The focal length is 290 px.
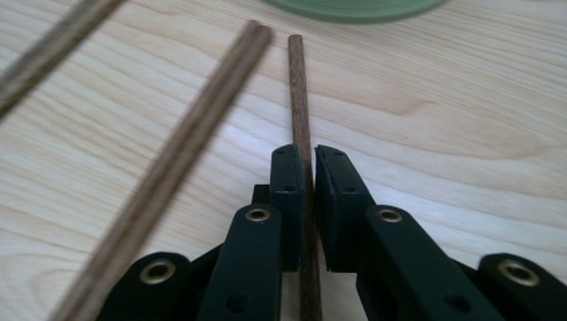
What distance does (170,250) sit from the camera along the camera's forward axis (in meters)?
0.104

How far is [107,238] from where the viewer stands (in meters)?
0.102

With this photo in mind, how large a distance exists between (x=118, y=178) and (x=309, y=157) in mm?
76

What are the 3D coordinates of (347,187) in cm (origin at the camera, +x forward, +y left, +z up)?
(7.6, -1.7, -0.7)

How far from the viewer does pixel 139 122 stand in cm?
12.6

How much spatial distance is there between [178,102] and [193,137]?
0.075 ft

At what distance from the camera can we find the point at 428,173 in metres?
0.117

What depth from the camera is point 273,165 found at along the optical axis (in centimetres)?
8.7

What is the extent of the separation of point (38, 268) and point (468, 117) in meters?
0.180

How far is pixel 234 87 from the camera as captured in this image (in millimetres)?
128

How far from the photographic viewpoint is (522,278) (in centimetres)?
5.6

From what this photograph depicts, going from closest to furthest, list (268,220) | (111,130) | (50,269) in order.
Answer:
1. (268,220)
2. (50,269)
3. (111,130)

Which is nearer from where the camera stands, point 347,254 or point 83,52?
point 347,254

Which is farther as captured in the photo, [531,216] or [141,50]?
[141,50]

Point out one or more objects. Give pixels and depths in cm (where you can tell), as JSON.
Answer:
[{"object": "green coaster", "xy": [355, 6]}, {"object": "thin brown wooden stick", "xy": [298, 100], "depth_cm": 12.9}]

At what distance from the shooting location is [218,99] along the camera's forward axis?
125 mm

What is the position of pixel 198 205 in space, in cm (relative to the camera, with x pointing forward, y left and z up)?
(11.1, 3.2, -1.7)

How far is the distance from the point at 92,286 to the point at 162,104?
0.247 ft
